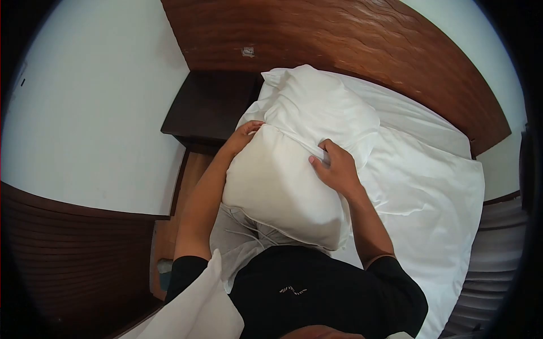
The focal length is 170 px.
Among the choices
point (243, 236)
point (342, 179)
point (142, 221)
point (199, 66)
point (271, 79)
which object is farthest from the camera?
point (142, 221)

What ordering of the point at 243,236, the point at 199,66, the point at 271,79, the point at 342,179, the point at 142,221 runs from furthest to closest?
the point at 142,221, the point at 199,66, the point at 271,79, the point at 243,236, the point at 342,179

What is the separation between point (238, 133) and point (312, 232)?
33.3cm

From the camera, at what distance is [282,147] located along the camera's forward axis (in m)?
0.40

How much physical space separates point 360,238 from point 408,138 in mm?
582

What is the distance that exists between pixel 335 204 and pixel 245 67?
94.1 cm

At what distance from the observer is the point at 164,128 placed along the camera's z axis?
34.81 inches

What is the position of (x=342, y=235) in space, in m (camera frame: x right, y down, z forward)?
(0.212, 0.181, 0.432)

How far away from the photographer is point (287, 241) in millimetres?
511

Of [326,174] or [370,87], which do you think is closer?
[326,174]

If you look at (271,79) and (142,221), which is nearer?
(271,79)

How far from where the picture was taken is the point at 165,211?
99.1 cm

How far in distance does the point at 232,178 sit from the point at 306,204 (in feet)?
0.62

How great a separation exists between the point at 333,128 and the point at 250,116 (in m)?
0.40

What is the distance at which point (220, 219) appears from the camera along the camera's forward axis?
0.60 m

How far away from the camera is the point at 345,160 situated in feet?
1.16

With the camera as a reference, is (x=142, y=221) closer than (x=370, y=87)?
No

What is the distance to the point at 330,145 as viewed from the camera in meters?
0.37

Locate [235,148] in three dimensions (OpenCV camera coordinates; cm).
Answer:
(-8.4, -6.0, 45.4)

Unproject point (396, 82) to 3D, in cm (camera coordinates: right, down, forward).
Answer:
(76.7, -52.5, 71.4)

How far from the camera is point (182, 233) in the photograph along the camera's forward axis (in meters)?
0.34

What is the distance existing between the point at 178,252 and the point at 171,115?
0.89m

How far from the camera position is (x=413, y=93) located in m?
0.72
